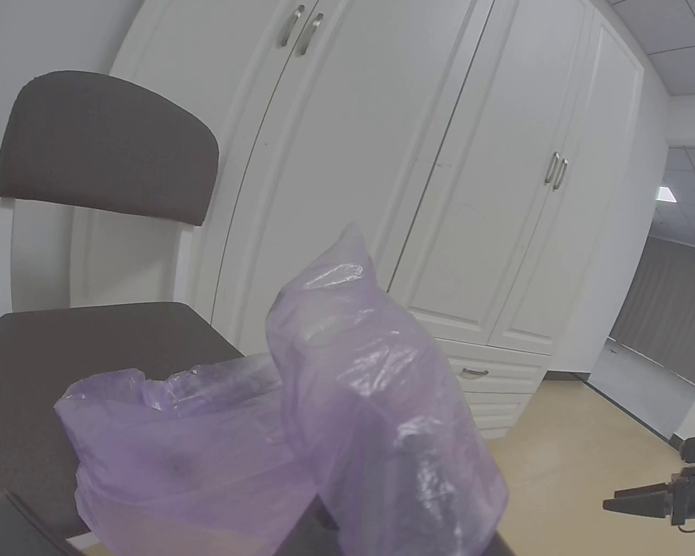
Q: whether pixel (382, 265) is farther from the viewer than pixel (169, 333)
A: yes
Q: Is pixel (598, 284) further away from the camera than pixel (236, 266)?
A: yes
Q: i need the depth for pixel (442, 66)
A: around 55.4 centimeters
Q: Estimate the distance from the camera to pixel (590, 505).
A: around 63.1 centimeters
